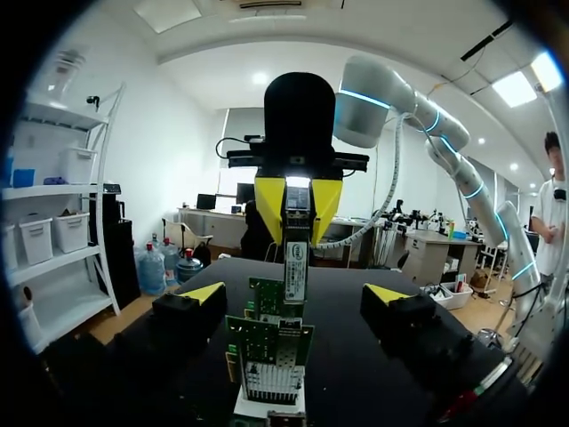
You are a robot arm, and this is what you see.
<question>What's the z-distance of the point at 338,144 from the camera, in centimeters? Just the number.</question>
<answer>290.9</answer>
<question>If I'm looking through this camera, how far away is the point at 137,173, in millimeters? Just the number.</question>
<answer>1509</answer>
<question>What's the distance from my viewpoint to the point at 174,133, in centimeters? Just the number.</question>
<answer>203.8</answer>
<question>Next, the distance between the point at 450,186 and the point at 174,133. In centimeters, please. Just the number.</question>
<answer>453.0</answer>
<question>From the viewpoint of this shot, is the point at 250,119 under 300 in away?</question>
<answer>yes</answer>
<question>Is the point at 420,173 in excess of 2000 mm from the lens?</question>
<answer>yes</answer>
